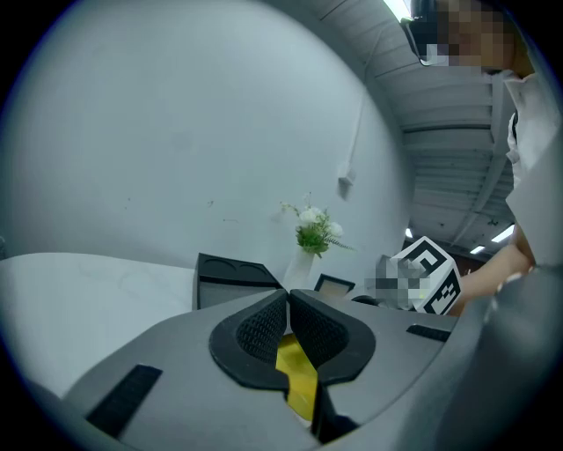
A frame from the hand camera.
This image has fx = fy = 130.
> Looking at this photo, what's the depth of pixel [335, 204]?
25.4 in
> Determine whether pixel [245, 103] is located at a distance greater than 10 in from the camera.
Yep
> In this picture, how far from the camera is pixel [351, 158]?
25.5 in
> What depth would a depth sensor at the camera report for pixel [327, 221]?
14.1 in
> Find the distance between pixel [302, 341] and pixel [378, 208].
45.9 in
